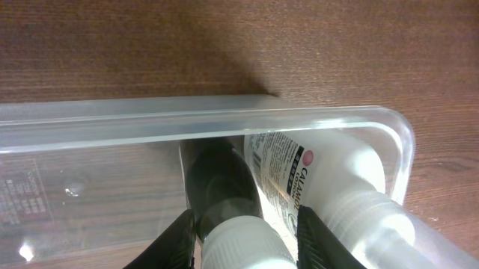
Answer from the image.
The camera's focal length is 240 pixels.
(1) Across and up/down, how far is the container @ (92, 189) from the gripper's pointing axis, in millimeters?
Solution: left: 101 mm / down: 34 mm
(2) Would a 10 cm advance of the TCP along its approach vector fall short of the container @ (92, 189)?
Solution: no
